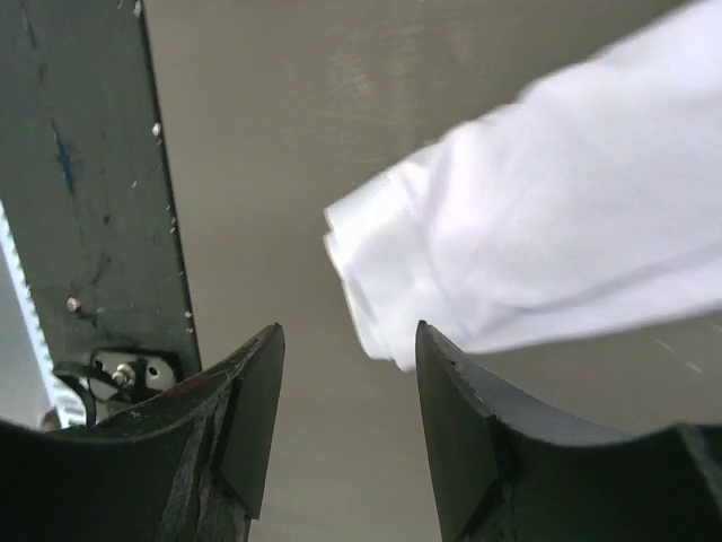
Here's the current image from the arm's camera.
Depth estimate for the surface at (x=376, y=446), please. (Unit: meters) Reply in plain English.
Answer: Close to 0.254 m.
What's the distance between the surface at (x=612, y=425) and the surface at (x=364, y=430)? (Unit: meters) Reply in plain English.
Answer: Estimated: 0.127 m.
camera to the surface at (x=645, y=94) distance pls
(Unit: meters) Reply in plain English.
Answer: 0.146 m or so.
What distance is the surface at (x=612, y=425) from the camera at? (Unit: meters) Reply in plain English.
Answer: Around 0.211 m.
